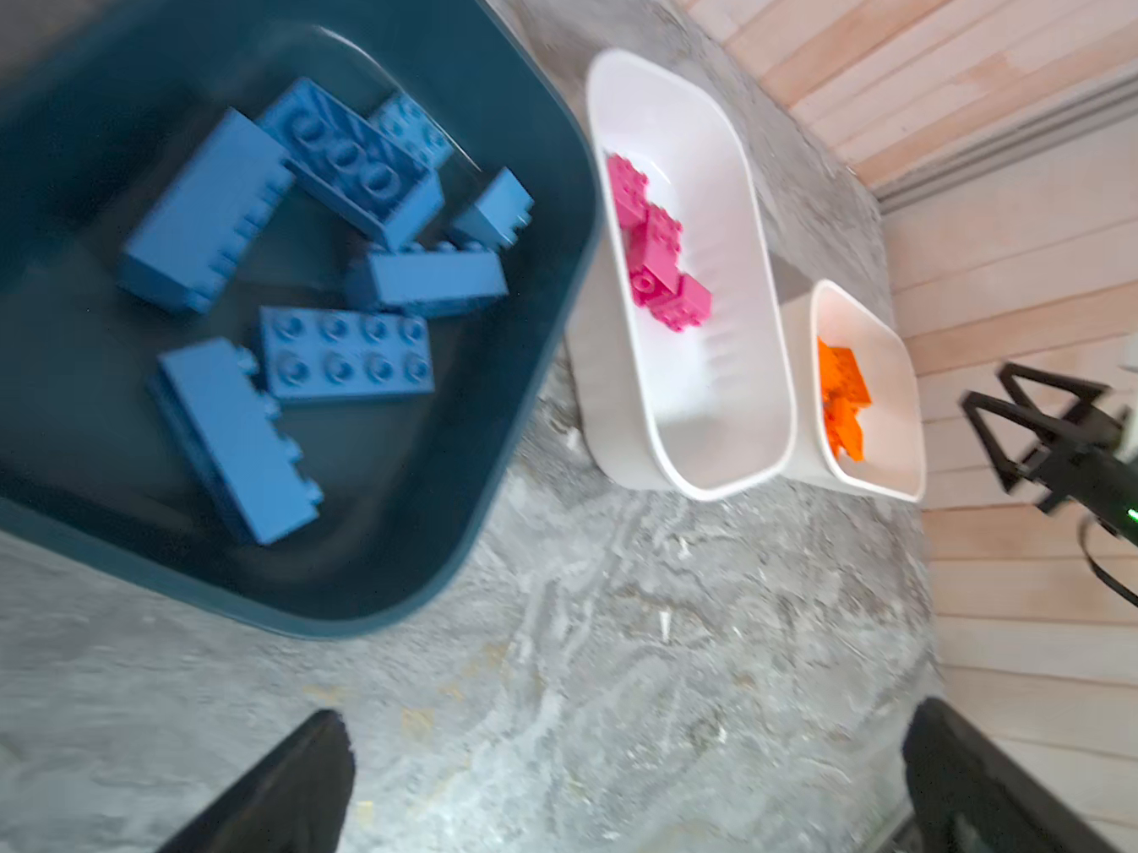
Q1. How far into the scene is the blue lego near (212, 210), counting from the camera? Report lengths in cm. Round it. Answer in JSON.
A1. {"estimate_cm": 19}

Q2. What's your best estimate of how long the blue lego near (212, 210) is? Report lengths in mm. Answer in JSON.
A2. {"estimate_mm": 68}

